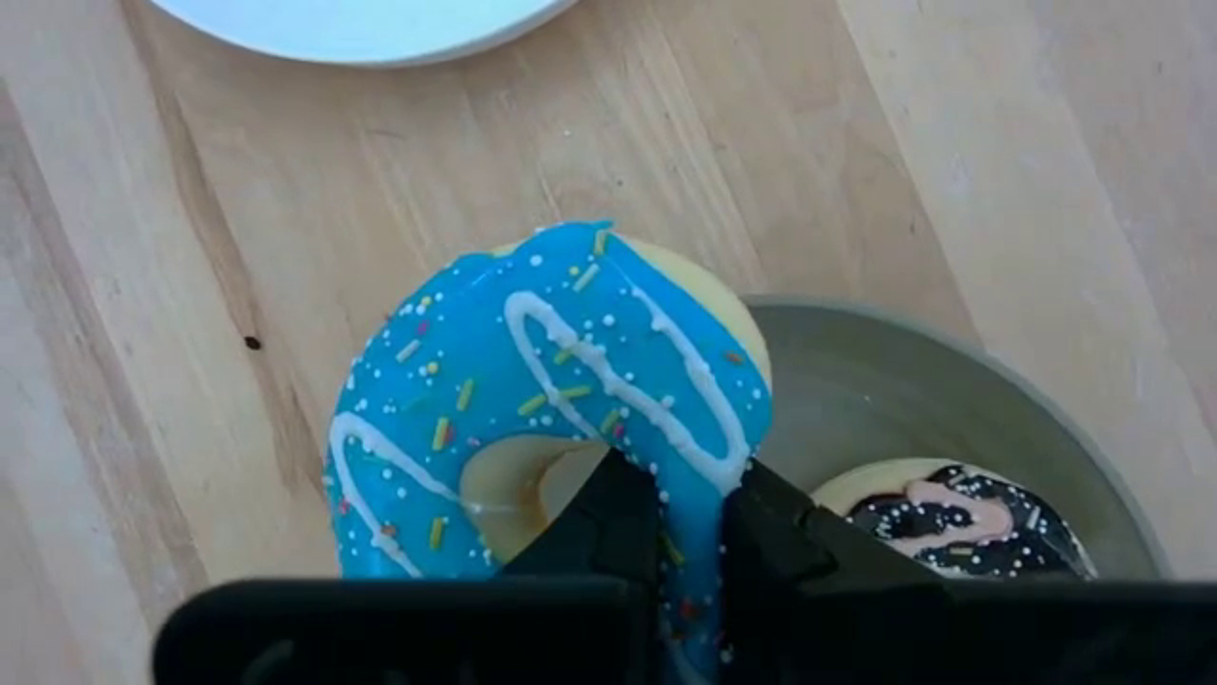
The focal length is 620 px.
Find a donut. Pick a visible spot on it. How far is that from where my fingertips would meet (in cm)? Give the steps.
Where the fingertips would meet: at (672, 450), depth: about 10.9 cm
Donut: at (573, 343), depth: about 8.3 cm
Ahead = object depth - fingertip depth = 8.3 - 10.9 = -2.6 cm
Right of the fingertips: about -1.6 cm
Down from the fingertips: about -1.9 cm
Distance = sqrt(ahead^2 + right^2 + down^2) = sqrt((-2.6)^2 + (-1.6)^2 + (-1.9)^2) = 3.6 cm
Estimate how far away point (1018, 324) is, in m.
0.167
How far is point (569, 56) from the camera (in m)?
0.174
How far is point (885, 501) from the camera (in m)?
0.144
